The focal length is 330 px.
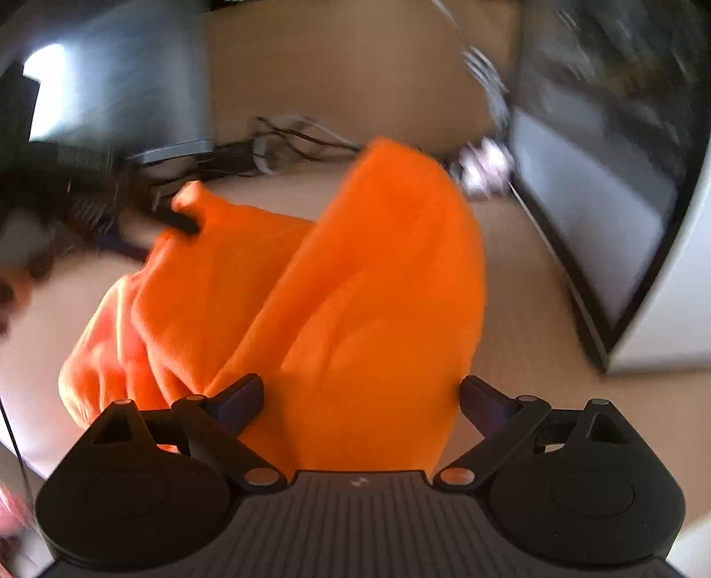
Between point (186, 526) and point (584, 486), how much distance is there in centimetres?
7.2

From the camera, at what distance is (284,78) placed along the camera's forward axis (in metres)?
0.416

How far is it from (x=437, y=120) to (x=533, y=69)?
0.594ft

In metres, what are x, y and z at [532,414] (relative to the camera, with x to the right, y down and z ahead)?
(0.048, 0.032, 0.076)

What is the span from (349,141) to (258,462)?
1.646ft

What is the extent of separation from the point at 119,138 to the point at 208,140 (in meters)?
0.152

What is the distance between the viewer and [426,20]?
0.337m

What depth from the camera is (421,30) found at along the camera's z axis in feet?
1.149

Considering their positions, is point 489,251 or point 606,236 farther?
point 489,251

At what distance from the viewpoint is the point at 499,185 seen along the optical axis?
0.372m

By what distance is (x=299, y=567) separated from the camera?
34 millimetres

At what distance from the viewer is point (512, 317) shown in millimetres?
225

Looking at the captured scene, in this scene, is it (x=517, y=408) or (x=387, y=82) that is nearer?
(x=517, y=408)

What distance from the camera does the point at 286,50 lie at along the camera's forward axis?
387 millimetres

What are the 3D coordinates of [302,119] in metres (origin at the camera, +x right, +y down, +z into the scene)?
(-0.082, -0.280, 0.456)

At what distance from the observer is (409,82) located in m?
0.411

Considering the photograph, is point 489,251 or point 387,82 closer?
point 489,251

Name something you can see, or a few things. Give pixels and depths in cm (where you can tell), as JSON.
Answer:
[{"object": "orange garment", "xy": [355, 284]}, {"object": "cables", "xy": [276, 147]}, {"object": "dark monitor", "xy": [599, 187], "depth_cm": 20.7}]
